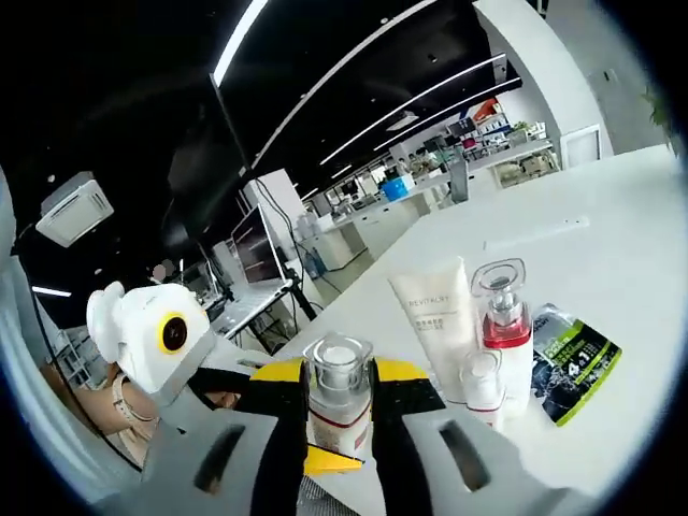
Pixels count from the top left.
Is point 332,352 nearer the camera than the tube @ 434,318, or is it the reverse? point 332,352
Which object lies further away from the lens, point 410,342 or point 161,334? point 410,342
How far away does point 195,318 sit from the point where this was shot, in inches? 5
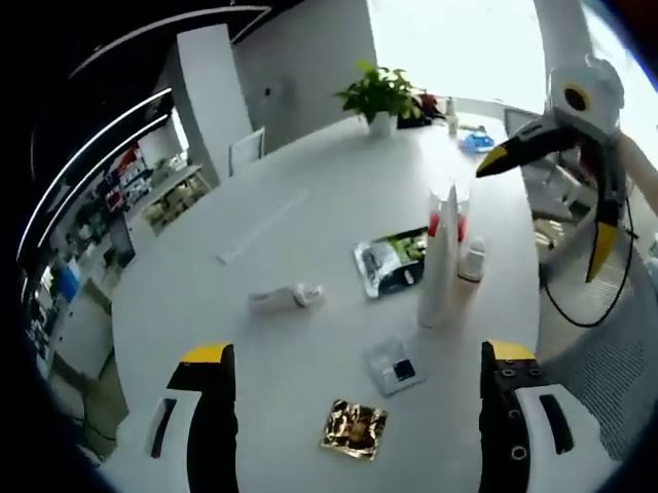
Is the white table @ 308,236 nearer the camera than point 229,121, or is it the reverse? white table @ 308,236
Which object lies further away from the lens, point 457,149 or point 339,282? point 457,149
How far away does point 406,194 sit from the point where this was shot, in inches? 19
